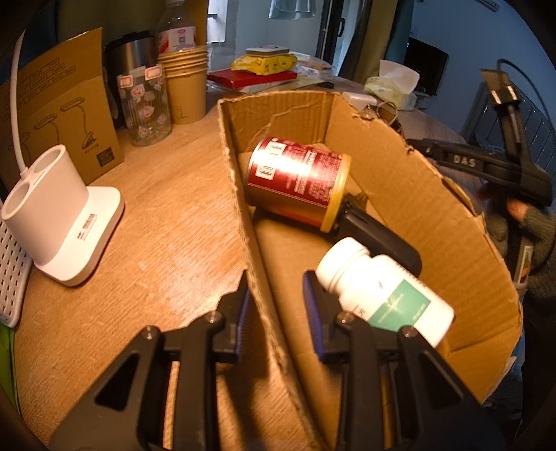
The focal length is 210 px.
**How far into the scene is pixel (420, 74), counting from the camera in cm? Digits only.**
108.3

**How far into the scene is pixel (415, 351), counting from the camera in cm? Digits only.**
5.4

**How far into the scene is the box @ (434, 222), counting from the camera in cm? Digits only.**
11.4

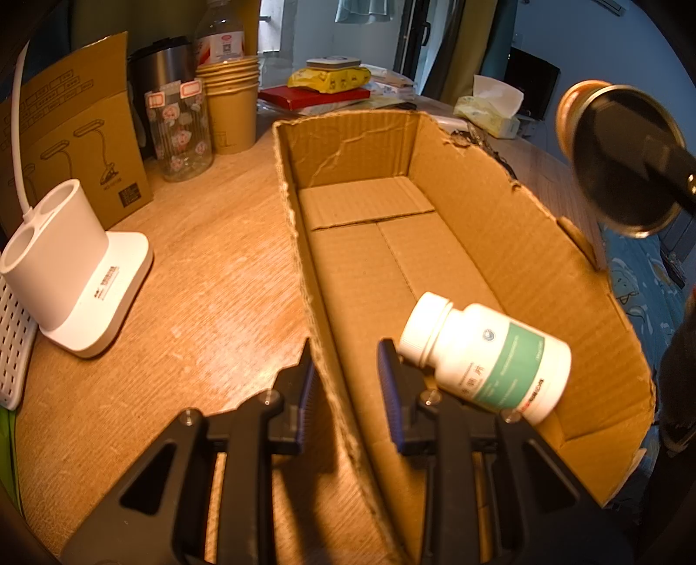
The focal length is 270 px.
**How far into the scene is pixel (334, 269), counting from the camera in cm? Digits only.**
16.3

**How far into the scene is the white pill bottle @ (487, 351), counting from the camera in cm? Digits only.**
8.8

**How far into the scene is pixel (214, 193), counting from the camera in cm? Digits only.**
21.3

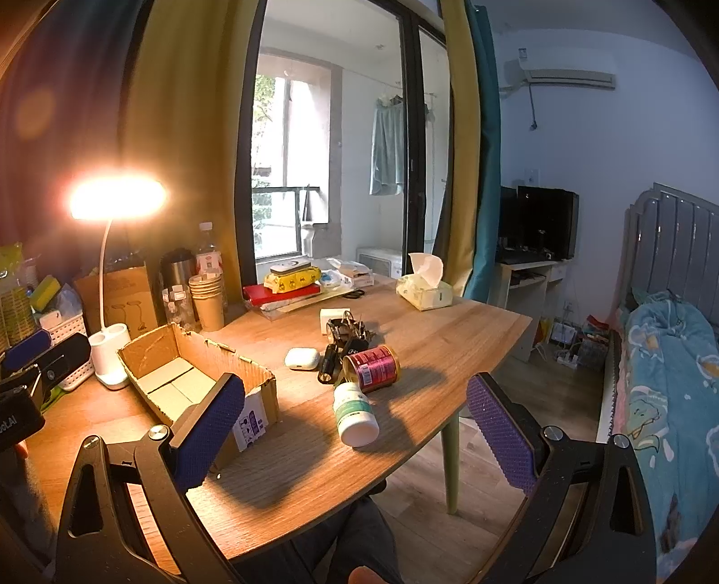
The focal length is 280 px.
**How far into the scene is pixel (410, 75), counting from the camera in cm? Digits only.**
103.8

**How far into the scene is the small white cube @ (334, 314), counting from the camera in cm? Digits only.**
50.5

**How far into the scene is the tissue box @ (425, 289), counting from the camera in cm? Digits only.**
60.8

